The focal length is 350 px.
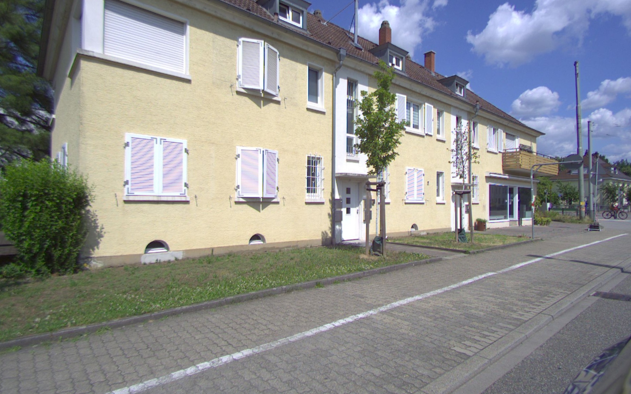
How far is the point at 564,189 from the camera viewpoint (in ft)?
233

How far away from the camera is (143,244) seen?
7.97 m

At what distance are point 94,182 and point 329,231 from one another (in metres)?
6.90

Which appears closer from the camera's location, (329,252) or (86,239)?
(86,239)

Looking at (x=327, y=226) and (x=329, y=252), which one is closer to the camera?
(x=329, y=252)

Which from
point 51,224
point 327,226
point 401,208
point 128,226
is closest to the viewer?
point 51,224

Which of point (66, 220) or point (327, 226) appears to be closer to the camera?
point (66, 220)

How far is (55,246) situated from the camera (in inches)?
255

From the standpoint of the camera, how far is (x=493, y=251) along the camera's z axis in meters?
10.5

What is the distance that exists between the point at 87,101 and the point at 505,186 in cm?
2140

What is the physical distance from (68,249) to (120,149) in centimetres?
229

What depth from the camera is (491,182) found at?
19.8 metres

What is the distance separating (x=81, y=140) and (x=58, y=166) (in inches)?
40.2

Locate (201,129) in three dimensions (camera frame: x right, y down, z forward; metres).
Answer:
(-2.91, -1.66, 8.86)

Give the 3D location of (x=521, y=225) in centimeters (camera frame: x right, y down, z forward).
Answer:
(1282, 174, 2178)

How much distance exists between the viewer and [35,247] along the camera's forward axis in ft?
20.3

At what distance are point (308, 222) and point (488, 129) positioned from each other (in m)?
13.8

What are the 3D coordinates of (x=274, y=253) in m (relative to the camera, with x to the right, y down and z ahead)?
(-1.07, 1.41, 9.07)

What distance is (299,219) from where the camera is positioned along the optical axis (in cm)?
1090

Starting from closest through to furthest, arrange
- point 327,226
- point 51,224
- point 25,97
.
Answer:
1. point 51,224
2. point 327,226
3. point 25,97

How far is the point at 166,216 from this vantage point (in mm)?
8258

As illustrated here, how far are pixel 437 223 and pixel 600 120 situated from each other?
960 inches

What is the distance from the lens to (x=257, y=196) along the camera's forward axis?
9.80m
